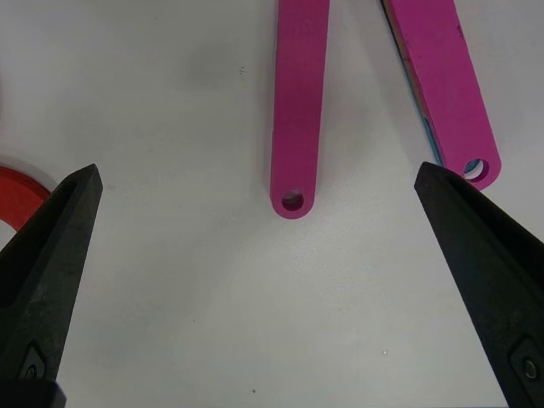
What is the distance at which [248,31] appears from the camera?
5.95 inches

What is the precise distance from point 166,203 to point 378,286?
0.10 meters

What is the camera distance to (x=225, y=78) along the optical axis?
0.16 meters

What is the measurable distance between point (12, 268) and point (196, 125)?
0.10 m

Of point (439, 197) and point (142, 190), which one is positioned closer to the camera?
point (439, 197)

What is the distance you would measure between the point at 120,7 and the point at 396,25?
102 mm

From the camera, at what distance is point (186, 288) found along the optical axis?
0.19m

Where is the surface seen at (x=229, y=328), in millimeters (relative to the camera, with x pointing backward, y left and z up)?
(-198, 21, -60)

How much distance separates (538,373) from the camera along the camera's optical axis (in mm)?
81

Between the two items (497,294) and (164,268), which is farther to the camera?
(164,268)

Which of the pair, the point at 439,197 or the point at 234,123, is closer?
the point at 439,197

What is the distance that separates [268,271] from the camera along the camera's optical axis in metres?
0.19

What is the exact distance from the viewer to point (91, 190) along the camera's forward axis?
0.356ft

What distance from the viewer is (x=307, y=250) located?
18.6 centimetres

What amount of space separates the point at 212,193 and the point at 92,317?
8.8cm

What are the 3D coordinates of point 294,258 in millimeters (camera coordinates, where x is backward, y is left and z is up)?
(-187, -10, -25)

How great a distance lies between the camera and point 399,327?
0.20m

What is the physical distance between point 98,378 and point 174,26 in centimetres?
17.5

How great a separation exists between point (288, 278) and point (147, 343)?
0.08 m

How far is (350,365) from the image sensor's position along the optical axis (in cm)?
21.1

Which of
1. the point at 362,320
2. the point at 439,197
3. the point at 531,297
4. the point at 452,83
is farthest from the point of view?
the point at 362,320

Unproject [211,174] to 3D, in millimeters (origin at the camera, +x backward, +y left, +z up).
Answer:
(-170, 26, 12)

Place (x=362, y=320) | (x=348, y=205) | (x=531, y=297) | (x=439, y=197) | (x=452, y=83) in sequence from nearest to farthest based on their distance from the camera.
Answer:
1. (x=531, y=297)
2. (x=439, y=197)
3. (x=452, y=83)
4. (x=348, y=205)
5. (x=362, y=320)
